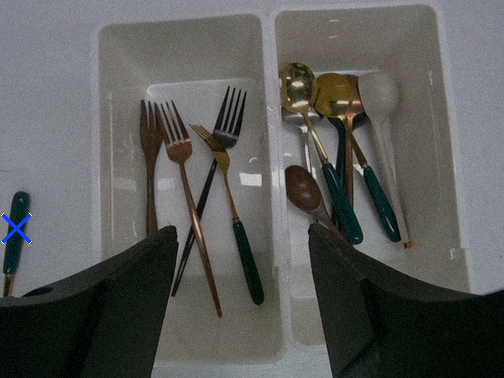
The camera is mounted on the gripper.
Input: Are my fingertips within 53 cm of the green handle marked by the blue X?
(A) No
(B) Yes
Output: B
